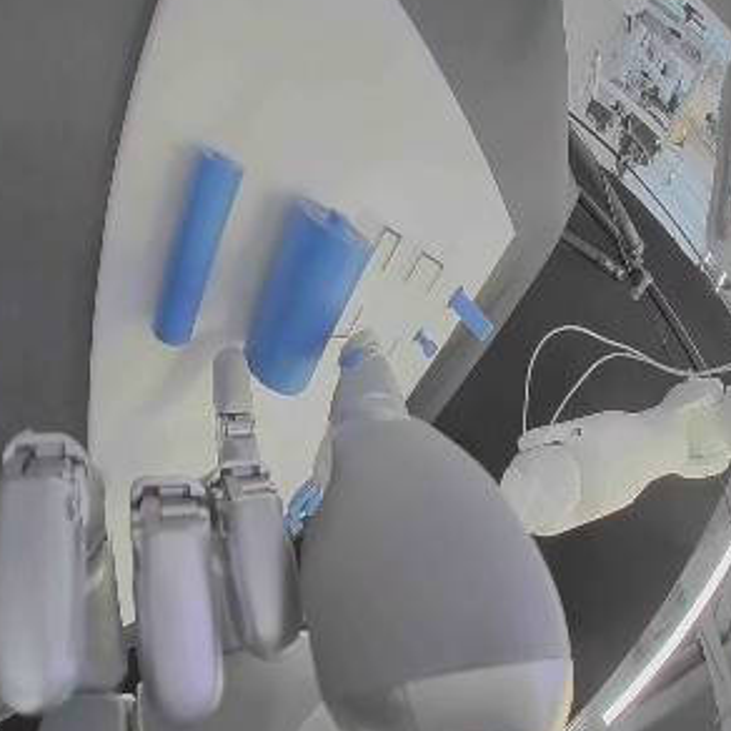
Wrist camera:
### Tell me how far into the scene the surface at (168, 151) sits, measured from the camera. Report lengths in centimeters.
8.0 centimeters

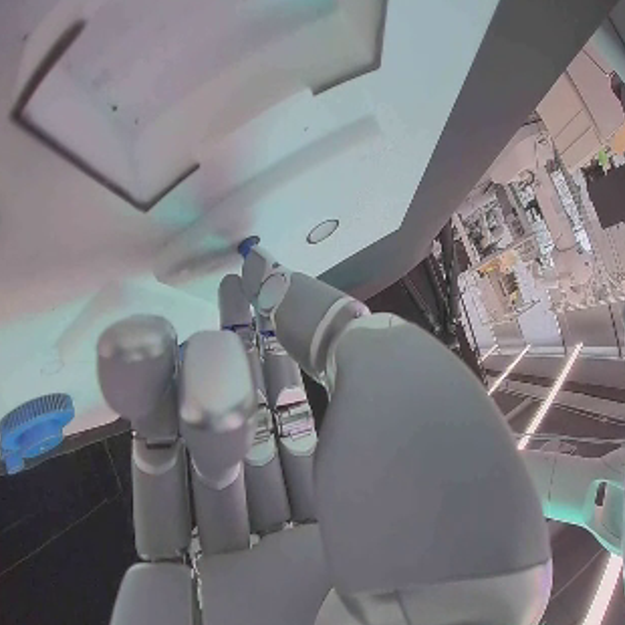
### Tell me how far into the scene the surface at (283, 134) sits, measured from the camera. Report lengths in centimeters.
8.9 centimeters

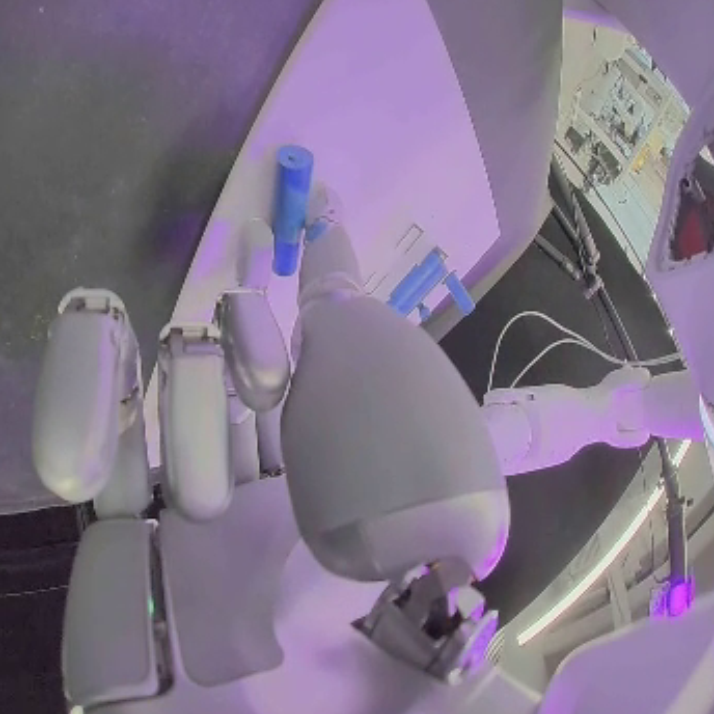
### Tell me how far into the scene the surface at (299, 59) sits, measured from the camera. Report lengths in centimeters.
6.9 centimeters

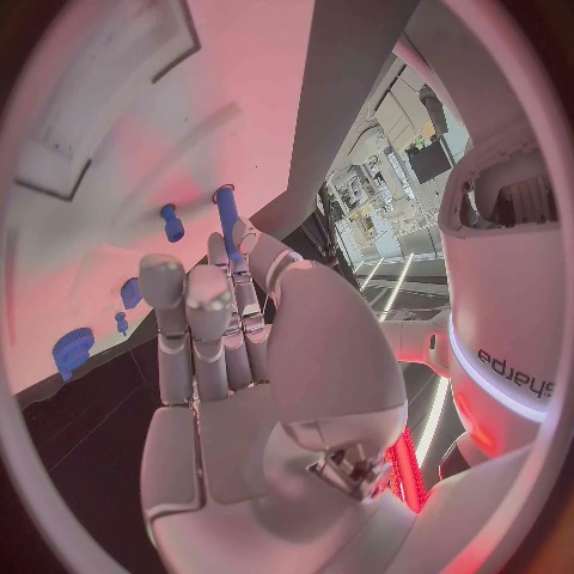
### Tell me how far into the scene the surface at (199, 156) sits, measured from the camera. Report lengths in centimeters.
8.3 centimeters

